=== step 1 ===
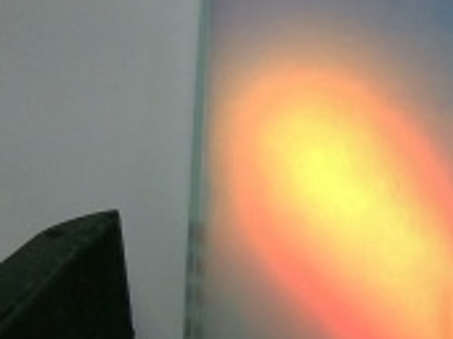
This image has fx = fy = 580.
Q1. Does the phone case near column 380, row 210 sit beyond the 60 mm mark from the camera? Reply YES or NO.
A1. YES.

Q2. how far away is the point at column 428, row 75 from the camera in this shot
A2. 133 mm.

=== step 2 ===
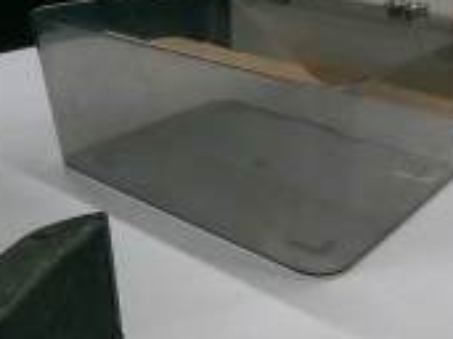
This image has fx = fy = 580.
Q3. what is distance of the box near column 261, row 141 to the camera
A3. 263 mm.

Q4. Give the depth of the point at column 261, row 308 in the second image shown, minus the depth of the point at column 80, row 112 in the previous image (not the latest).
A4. 108 mm.

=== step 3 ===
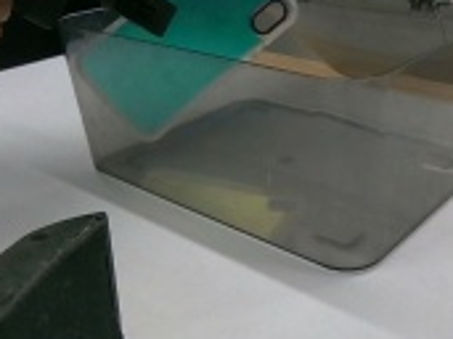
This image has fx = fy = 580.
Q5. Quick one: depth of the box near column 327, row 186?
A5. 256 mm.

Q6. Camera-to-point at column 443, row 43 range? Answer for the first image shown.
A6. 136 mm.

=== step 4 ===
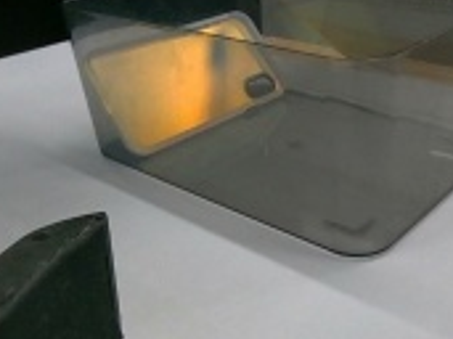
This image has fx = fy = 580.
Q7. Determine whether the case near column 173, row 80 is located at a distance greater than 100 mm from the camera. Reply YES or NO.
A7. YES.

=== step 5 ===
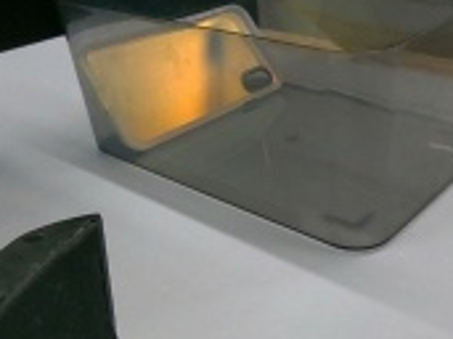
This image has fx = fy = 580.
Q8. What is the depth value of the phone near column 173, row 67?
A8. 302 mm.

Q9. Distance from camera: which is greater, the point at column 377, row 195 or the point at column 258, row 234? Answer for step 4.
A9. The point at column 258, row 234.

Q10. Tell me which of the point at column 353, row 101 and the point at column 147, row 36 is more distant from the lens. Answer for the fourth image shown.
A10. The point at column 147, row 36.

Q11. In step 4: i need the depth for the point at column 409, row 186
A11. 266 mm.

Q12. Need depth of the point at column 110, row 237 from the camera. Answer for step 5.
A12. 310 mm.

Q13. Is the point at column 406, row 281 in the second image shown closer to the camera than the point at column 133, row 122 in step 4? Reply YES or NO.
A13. YES.

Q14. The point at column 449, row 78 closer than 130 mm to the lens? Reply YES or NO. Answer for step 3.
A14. NO.

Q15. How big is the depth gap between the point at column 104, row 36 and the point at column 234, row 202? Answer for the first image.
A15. 35 mm.

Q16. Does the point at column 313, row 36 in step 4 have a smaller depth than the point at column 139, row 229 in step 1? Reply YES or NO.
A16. NO.

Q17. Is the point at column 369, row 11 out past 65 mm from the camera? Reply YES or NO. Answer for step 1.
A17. YES.

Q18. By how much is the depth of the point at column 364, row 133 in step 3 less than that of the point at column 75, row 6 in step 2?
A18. 150 mm.

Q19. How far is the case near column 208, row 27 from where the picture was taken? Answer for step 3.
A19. 412 mm.

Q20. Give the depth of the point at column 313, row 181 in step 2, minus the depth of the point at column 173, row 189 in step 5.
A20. -94 mm.

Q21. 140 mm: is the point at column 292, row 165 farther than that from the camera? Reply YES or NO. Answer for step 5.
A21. YES.

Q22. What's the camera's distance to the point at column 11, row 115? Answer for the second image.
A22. 497 mm.

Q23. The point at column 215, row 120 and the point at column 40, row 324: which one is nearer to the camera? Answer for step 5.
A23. The point at column 40, row 324.

